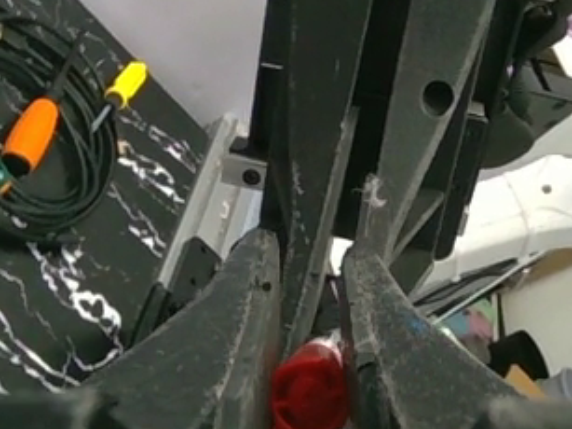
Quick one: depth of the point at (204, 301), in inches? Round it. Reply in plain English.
The z-distance from the camera to the point at (204, 301) is 4 in.
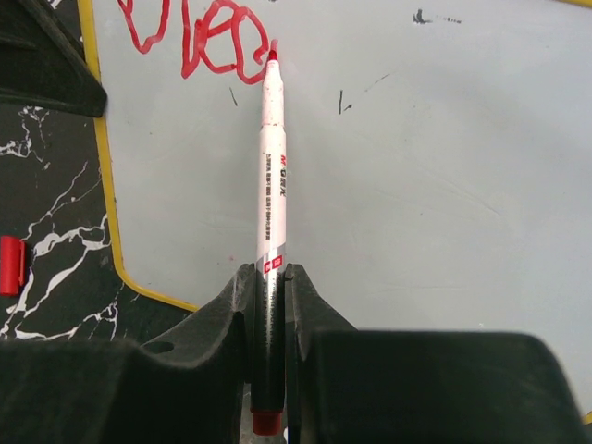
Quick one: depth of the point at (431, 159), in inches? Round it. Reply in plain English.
The z-distance from the camera to the point at (431, 159) is 6 in.
